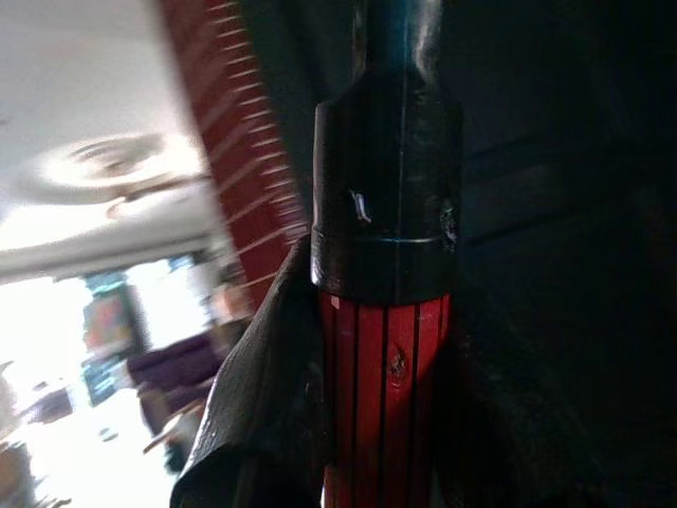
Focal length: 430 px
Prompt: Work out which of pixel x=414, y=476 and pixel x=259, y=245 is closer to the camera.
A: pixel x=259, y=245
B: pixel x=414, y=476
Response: B

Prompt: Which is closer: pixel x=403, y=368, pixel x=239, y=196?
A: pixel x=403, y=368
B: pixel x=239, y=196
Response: A

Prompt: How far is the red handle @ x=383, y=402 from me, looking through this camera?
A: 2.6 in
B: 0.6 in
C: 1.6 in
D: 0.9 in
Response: A

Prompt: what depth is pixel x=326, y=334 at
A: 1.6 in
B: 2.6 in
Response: B

